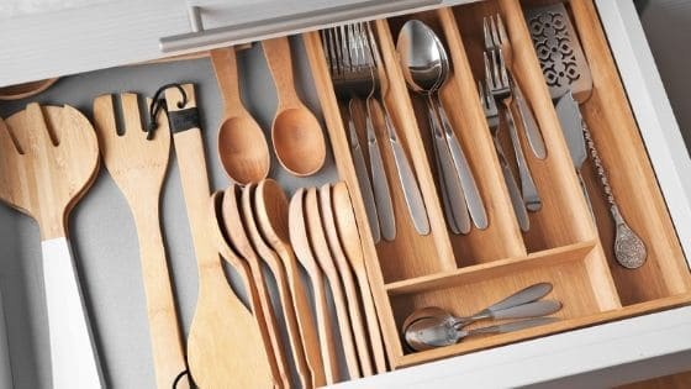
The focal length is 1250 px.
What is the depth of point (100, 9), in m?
1.006
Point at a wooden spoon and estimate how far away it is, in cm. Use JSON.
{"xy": [317, 285], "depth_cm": 106.5}
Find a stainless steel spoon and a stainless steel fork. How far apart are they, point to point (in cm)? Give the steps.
Stainless steel spoon: pixel (443, 136), depth ≈ 112.7 cm
Stainless steel fork: pixel (346, 98), depth ≈ 113.7 cm
Difference across the image ≈ 9.5 cm
Depth difference = 113.7 - 112.7 = 1.0 cm
Straight-line distance = sqrt(difference across the image^2 + depth difference^2) = sqrt(9.5^2 + 1.0^2) = 9.6 cm
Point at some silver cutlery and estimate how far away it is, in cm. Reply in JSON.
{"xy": [394, 141], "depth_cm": 112.1}
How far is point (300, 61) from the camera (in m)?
1.169
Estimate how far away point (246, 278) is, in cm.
105.9
